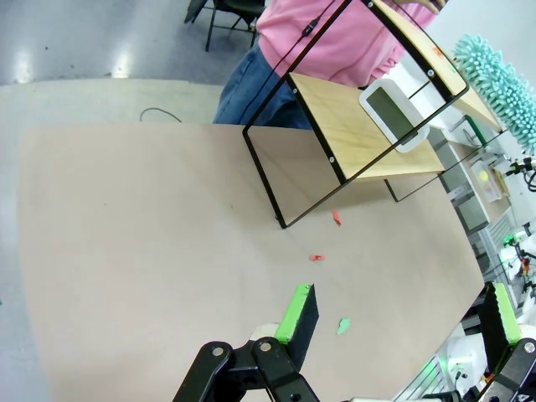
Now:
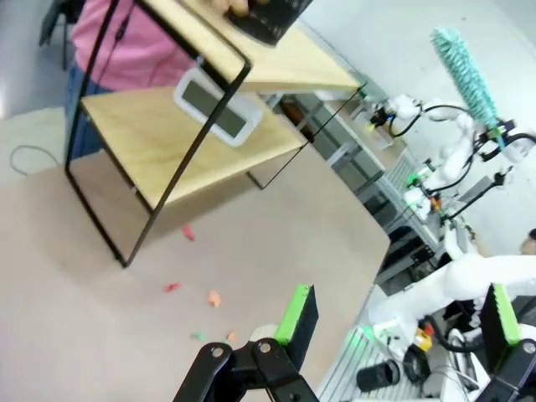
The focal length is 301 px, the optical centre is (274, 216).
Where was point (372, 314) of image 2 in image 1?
[451, 347]
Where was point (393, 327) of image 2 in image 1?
[466, 363]
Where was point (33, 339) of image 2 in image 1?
[186, 261]
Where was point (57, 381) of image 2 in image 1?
[196, 304]
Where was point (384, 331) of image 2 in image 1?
[457, 365]
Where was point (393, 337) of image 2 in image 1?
[461, 374]
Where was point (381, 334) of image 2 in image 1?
[453, 368]
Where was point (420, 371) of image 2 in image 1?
out of view
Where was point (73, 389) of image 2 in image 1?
[208, 315]
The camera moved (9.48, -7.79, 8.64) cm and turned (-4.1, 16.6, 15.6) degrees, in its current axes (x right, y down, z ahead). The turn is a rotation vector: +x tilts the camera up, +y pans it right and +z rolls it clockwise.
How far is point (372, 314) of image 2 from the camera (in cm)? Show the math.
Same point in image 1: (451, 347)
Lens distortion: too large to triangulate
Estimated depth ≈ 80.4 cm
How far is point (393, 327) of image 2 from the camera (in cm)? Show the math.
Same point in image 1: (466, 363)
Lens distortion: too large to triangulate
Estimated depth ≈ 76.9 cm
